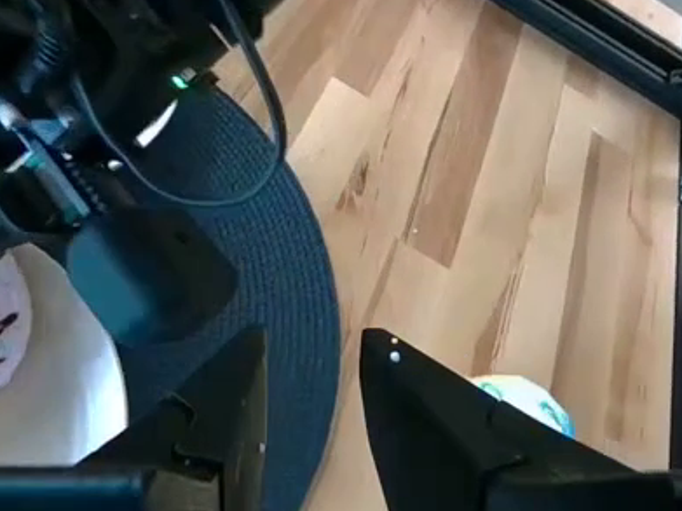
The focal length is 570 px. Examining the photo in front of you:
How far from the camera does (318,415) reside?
30.5cm

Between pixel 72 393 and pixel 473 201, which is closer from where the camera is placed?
pixel 72 393

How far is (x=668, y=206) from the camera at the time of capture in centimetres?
53.3

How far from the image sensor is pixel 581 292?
439 mm

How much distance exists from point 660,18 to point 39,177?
27.52 inches

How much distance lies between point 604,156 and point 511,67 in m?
0.113

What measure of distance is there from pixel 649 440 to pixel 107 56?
409 millimetres

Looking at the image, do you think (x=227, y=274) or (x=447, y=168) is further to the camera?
(x=447, y=168)

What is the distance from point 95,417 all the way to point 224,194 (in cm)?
15.5

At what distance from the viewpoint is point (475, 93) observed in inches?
19.34

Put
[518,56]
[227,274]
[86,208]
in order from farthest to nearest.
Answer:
1. [518,56]
2. [227,274]
3. [86,208]

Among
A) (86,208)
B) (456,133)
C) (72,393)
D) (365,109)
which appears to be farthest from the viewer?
(456,133)

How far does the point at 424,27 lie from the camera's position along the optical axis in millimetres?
504

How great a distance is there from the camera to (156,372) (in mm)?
276

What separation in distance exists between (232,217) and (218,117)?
0.241 ft

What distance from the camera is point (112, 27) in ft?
0.512

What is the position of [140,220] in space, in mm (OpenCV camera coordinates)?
(-61, -11, 167)

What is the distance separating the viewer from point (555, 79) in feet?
1.803

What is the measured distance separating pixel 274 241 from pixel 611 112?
0.389 m

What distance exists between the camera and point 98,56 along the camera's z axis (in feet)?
0.501

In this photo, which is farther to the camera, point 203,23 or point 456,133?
point 456,133

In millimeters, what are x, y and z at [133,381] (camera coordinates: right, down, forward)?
(-103, 62, 270)

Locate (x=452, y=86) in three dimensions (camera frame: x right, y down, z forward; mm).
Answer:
(91, -140, 483)
